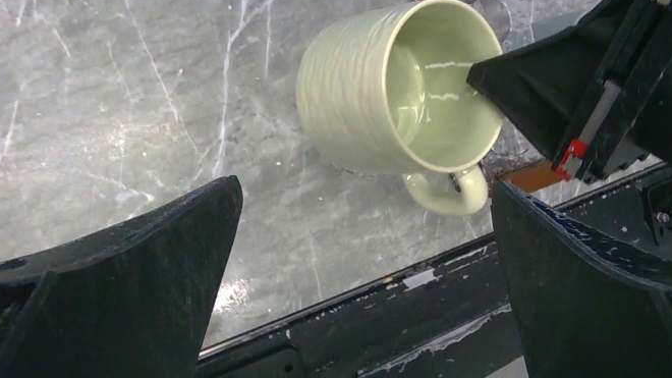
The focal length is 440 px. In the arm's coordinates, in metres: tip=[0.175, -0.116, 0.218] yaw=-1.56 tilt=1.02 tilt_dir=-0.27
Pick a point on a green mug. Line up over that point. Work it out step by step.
Green mug: pixel (410, 97)
Spot straight below the gripper: (263, 176)
Offset right in the picture ≈ 0.080 m
Offset up in the picture ≈ 0.054 m
Picture right, in the arm's axes = (cos(yaw), sin(yaw)) = (cos(-1.56), sin(-1.56)) = (0.011, -1.000)
Picture up, in the arm's axes = (-sin(yaw), cos(yaw)) = (1.000, 0.011)
Move = offset right × picture right + offset up × picture up = 0.080 × (0.011, -1.000) + 0.054 × (1.000, 0.011) = (0.055, -0.079) m
New position = tip + move = (0.175, -0.116) + (0.055, -0.079) = (0.230, -0.195) m
Length of the move = √(0.055² + (-0.079)²) = 0.096 m
Lined up before moving (within 0.02 m)? 0.096 ≥ 0.02, so no
